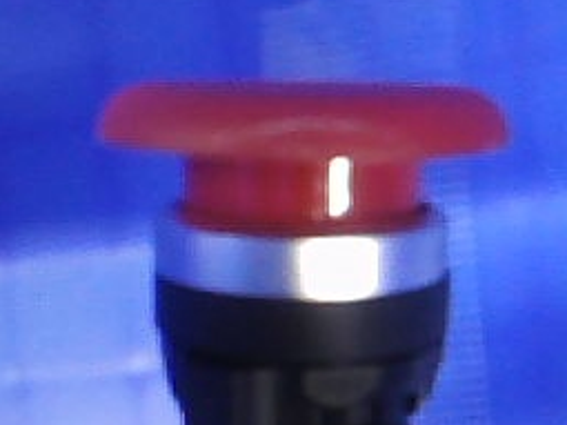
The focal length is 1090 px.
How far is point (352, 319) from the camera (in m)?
0.09
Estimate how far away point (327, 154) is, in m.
0.09
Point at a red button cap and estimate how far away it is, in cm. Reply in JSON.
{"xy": [290, 159], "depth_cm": 9.0}
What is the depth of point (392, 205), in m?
0.10
